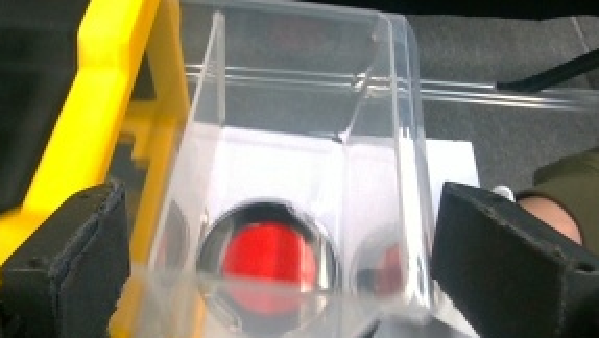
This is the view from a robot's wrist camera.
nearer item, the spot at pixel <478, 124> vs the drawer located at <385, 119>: the drawer located at <385, 119>
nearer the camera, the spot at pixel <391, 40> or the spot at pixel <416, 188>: the spot at pixel <416, 188>
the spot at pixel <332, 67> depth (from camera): 19.9 centimetres
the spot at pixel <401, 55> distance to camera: 17.7 centimetres
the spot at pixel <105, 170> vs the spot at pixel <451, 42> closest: the spot at pixel <105, 170>
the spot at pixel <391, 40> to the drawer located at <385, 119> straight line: 3.3 centimetres
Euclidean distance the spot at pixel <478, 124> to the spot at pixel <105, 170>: 141.4 centimetres
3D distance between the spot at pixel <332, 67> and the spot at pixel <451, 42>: 151.7 centimetres
